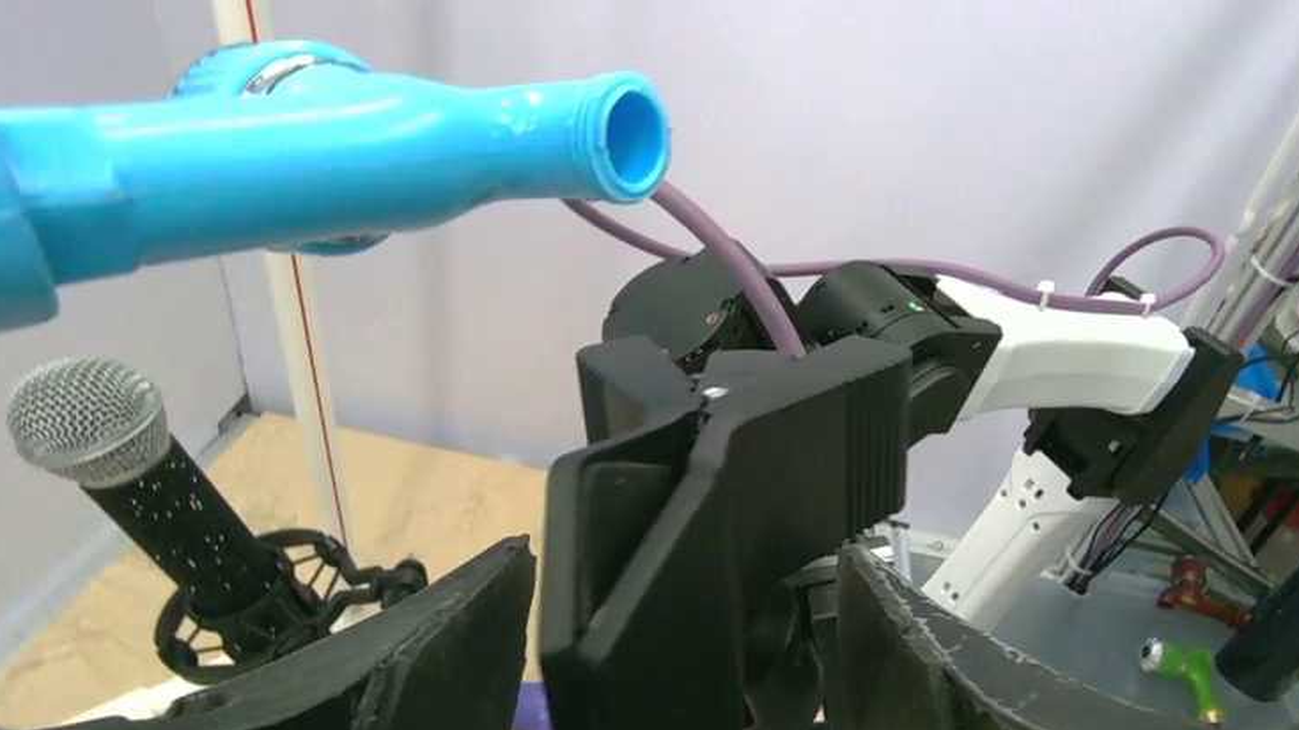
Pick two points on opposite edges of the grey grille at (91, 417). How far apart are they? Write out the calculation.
Real size ≈ 4.9 cm
Edge pixels: (67, 477), (114, 362)
Apparent size = sqrt((114 - 67)^2 + (477 - 362)^2) = 124 px
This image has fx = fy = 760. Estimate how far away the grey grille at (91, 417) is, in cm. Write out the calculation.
Depth = focal length * real size / apparent size = 760 * 4.9 / 124 = 30.0 cm
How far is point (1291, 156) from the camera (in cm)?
65.7
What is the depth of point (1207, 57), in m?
0.628
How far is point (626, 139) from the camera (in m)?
0.125
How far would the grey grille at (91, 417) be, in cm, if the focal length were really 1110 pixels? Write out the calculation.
Depth = focal length * real size / apparent size = 1110 * 4.9 / 124 = 43.9 cm
